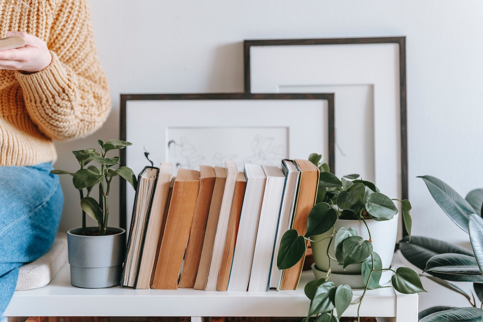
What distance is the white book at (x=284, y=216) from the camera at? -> 75.4 centimeters from the camera.
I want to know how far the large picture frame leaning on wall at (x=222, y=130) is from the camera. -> Somewhere near 97.8 centimeters.
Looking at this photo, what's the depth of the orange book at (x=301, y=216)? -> Looks like 74.8 centimeters.
